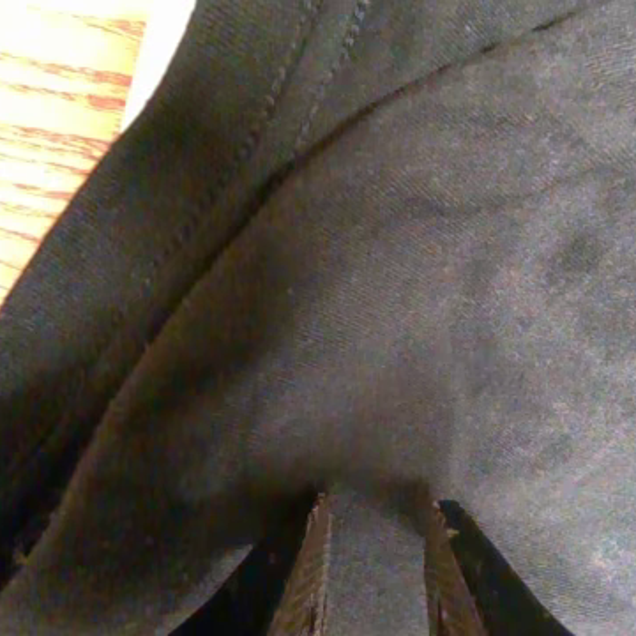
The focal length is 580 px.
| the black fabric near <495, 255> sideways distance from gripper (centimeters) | 2.2 to the right |
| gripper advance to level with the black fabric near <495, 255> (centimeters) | 3.2 |
